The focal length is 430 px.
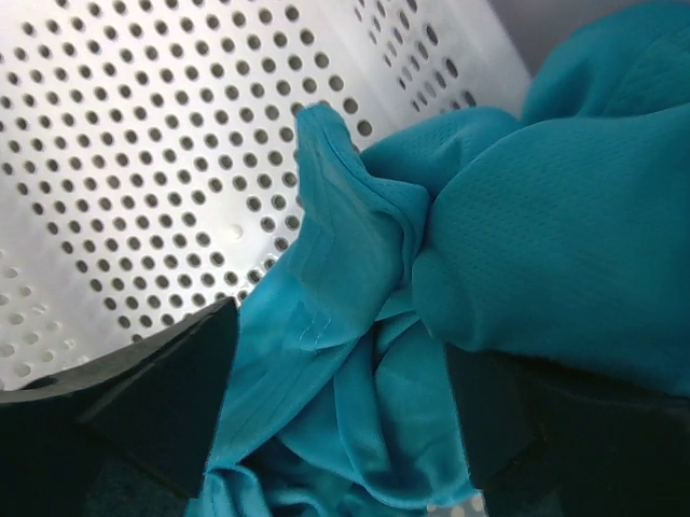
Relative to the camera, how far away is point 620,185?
3.04 inches

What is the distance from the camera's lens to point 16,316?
22.6 centimetres

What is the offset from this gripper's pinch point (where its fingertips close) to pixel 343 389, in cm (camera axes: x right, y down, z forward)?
(0.1, 3.2, 1.3)

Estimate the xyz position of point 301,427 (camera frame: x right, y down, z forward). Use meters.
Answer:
(-0.020, 0.066, 0.164)

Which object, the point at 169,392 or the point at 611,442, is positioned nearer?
the point at 611,442

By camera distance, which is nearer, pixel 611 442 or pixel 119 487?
pixel 611 442

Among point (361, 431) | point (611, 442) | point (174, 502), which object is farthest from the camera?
point (361, 431)

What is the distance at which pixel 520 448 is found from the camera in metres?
0.080

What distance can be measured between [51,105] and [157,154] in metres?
0.056

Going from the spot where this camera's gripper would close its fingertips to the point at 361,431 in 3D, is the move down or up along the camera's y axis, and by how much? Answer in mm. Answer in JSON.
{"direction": "down", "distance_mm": 47}

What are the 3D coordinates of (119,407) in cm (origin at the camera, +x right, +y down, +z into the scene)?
(-4.2, 2.7, 7.5)

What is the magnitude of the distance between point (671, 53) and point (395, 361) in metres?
0.120

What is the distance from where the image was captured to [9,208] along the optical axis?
0.693ft

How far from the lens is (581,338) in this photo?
0.084m

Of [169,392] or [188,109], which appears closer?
[169,392]

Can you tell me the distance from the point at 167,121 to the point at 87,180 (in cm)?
5.2

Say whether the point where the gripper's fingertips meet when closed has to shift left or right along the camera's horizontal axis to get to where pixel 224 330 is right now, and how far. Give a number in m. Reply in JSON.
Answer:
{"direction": "left", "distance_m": 0.036}

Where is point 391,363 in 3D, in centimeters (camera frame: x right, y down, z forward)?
(1.4, 4.0, 15.9)

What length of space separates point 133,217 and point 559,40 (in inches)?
8.55

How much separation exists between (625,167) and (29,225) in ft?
0.837

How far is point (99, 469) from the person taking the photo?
0.070 metres

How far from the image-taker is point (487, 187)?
9.3 cm

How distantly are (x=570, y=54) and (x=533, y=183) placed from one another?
0.041m

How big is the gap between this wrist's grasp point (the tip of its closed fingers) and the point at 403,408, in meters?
0.047

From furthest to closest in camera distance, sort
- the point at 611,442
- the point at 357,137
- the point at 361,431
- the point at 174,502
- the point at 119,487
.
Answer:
the point at 357,137 > the point at 361,431 > the point at 174,502 > the point at 119,487 > the point at 611,442

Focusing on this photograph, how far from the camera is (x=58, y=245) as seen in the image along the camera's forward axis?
0.711 feet

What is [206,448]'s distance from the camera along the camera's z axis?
4.69 inches
